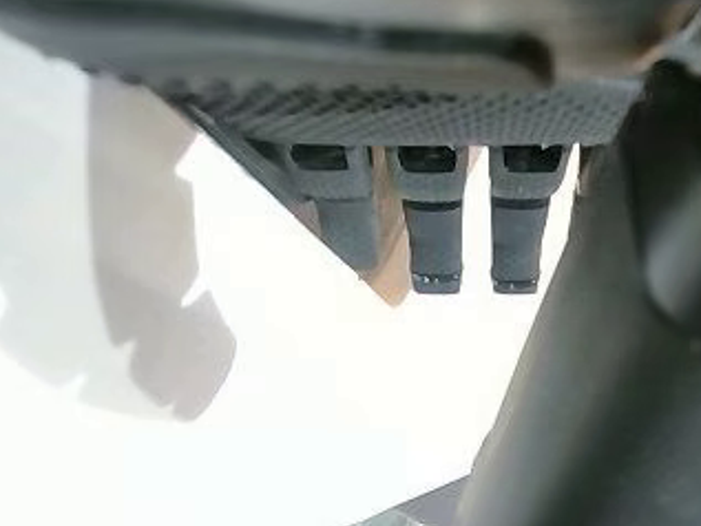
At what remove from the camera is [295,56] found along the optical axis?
6.3 centimetres

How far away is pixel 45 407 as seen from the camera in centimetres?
11.9

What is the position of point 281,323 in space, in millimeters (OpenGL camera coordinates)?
(-16, -15, -164)

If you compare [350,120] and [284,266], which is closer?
[350,120]

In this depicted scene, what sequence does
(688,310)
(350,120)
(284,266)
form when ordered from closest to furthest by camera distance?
(688,310) < (350,120) < (284,266)

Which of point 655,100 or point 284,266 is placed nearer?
point 655,100

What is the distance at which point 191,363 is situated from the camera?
0.471 feet

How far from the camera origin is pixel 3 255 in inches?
4.06

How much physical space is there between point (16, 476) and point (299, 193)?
0.227ft

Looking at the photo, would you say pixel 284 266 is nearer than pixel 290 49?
No

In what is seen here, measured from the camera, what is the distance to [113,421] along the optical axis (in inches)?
5.24

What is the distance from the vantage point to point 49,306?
0.367ft

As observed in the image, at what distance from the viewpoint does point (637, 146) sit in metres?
0.05

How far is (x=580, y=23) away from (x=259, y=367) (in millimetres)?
126

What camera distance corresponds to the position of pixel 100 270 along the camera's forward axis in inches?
4.59

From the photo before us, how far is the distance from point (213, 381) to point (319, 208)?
0.04m

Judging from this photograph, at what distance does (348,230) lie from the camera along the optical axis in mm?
152

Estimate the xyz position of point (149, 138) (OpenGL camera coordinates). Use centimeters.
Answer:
(-3.0, 1.8, -11.5)

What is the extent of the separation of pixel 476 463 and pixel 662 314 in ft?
0.10

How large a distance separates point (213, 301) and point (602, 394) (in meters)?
0.10

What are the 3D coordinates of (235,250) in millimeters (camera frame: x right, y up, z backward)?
(-22, 2, -141)

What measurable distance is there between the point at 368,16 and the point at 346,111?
3.1 centimetres

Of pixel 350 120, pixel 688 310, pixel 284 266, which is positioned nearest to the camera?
pixel 688 310
